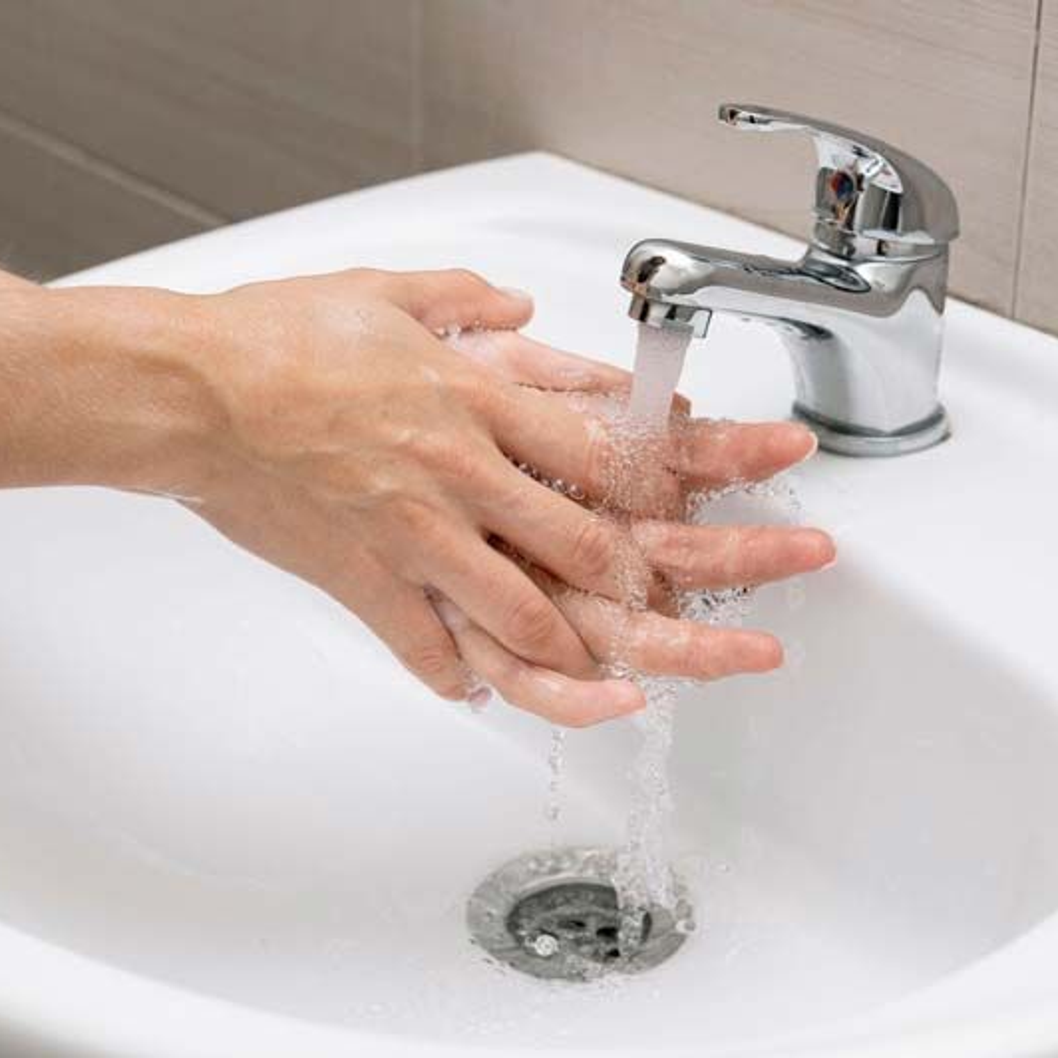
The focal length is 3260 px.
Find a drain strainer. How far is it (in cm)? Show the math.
Position in the image: (569, 917)
Endpoints: (468, 903), (687, 933)
Apparent size = sqrt((687 - 468)^2 + (933 - 903)^2) = 221 px
True size ≈ 6.9 cm
Distance from the camera = focal length * true size / apparent size = 3260 * 6.9 / 221 = 101.8 cm
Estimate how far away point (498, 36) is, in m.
1.231
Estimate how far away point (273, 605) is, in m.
1.111
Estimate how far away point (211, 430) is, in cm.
93.5
